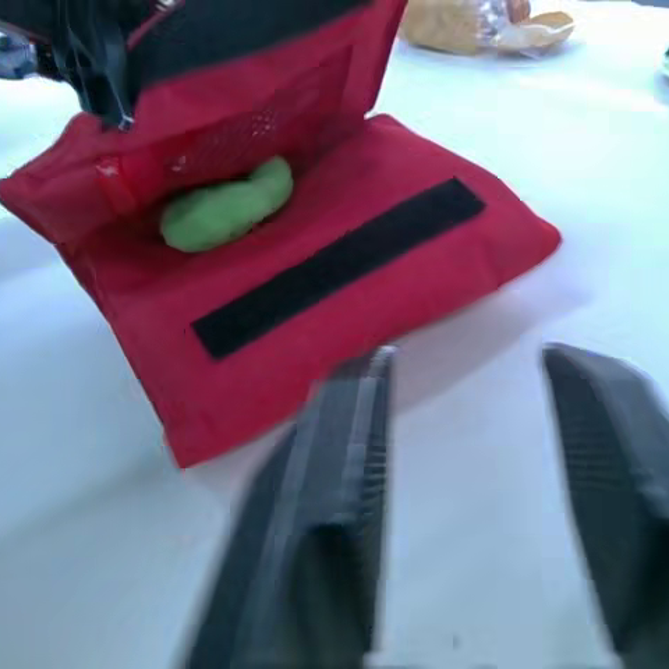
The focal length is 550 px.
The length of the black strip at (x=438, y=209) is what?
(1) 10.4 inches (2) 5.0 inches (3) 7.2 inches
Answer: (2)
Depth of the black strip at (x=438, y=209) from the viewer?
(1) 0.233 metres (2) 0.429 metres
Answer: (1)
